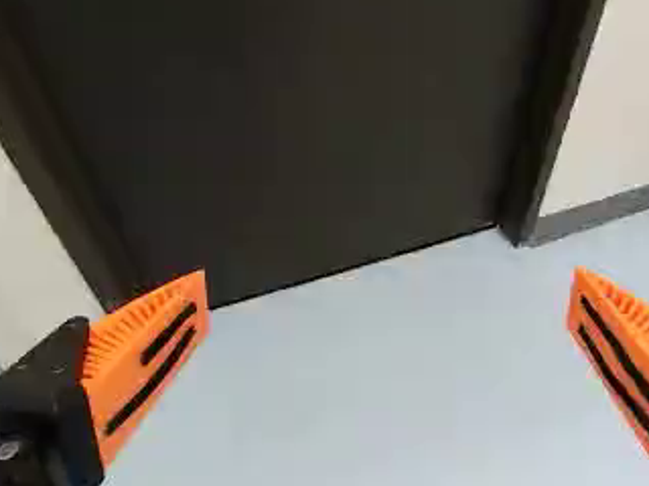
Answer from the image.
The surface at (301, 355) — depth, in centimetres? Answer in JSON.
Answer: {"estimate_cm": 106.5}
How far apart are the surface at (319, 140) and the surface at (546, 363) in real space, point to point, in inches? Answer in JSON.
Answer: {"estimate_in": 25.9}
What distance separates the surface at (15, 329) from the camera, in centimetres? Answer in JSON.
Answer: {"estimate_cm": 96.8}
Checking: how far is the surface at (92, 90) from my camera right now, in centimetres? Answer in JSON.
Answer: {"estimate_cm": 73.8}
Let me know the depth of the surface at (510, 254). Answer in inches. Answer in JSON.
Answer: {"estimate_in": 47.5}
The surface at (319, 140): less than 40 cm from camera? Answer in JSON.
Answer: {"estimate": false}
